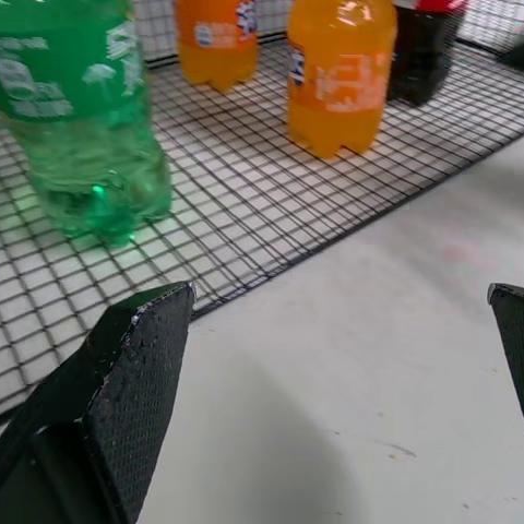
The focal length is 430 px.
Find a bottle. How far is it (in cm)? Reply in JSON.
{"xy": [342, 40], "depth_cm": 22.1}
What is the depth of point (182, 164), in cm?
26.3
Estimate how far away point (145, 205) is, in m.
0.208
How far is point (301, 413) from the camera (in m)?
0.149
